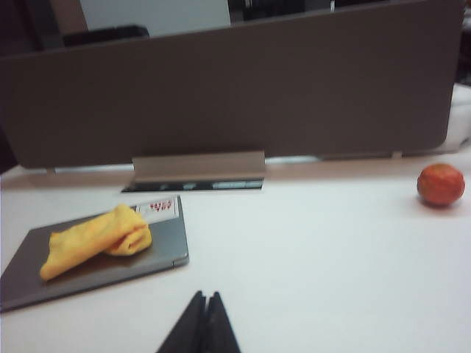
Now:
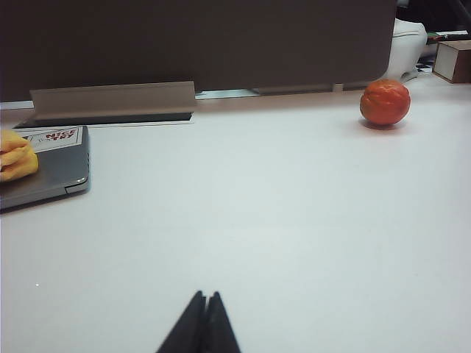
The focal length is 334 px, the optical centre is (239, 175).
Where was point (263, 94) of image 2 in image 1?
[325, 159]
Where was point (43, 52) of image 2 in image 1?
[143, 129]
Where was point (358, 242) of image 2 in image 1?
[409, 334]
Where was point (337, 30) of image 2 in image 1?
[395, 108]
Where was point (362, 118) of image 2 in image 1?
[419, 196]
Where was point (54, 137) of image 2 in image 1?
[157, 208]
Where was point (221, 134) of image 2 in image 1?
[290, 206]
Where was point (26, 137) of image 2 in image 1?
[135, 207]
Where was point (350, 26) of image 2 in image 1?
[407, 104]
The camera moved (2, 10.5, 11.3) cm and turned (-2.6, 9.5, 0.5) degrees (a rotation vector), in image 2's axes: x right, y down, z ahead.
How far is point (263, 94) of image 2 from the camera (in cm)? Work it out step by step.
In image 1: (325, 159)
Lens distortion: small
Corrected for the turn = (325, 159) rotated by (2.6, -9.5, -0.5) degrees = (268, 144)
Parallax in y = 144 − 94 = 50 px
Pixels from centre = 144 − 175 = -31 px
Depth = (focal length × move down − pixels from centre × move ahead) ÷ parallax = (334 × 10.5 − (-31) × 11.3) ÷ 50 = (3507 − (-350.3)) ÷ 50 = 3857.3 ÷ 50 = 77.1 cm
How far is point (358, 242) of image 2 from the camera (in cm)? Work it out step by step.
In image 1: (409, 334)
Lens distortion: small
Corrected for the turn = (409, 334) rotated by (2.6, -9.5, -0.5) degrees = (343, 305)
Parallax in y = 305 − 242 = 63 px
Pixels from centre = 305 − 175 = 130 px
Depth = (focal length × move down − pixels from centre × move ahead) ÷ parallax = (334 × 10.5 − 130 × 11.3) ÷ 63 = (3507 − 1469) ÷ 63 = 2038 ÷ 63 = 32.3 cm
